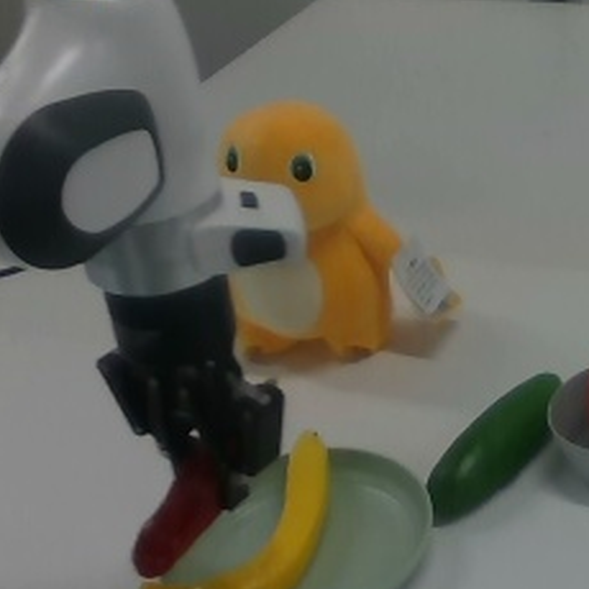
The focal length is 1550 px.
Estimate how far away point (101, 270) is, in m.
0.903
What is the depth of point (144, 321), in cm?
92.1
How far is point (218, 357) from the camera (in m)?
0.951
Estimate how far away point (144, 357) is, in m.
0.937
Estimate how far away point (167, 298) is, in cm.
92.3
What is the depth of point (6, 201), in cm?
77.2
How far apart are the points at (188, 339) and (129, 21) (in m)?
0.200
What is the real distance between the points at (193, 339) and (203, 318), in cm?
1.4
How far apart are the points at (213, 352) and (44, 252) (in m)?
0.169
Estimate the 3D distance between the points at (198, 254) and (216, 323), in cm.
5.7
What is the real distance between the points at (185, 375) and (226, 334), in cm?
4.0
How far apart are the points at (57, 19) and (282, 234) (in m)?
0.179
